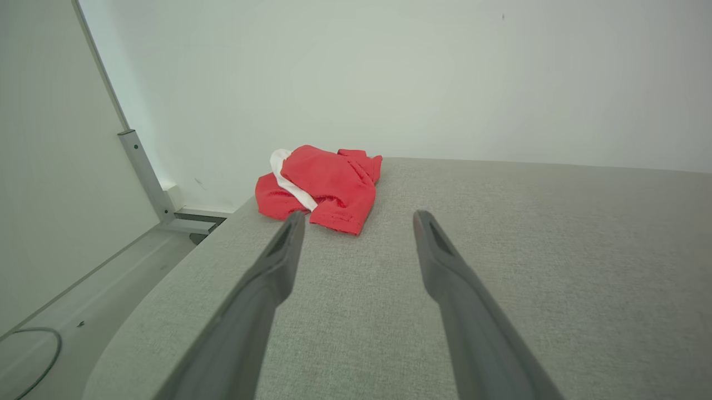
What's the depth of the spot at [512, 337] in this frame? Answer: Roughly 6.1 cm.
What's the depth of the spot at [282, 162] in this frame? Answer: Roughly 41.1 cm.
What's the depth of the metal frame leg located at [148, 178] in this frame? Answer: Roughly 80.0 cm.
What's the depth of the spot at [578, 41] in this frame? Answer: Roughly 51.2 cm.
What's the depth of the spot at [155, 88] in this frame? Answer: Roughly 76.0 cm.
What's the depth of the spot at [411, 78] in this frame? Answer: Roughly 61.0 cm.
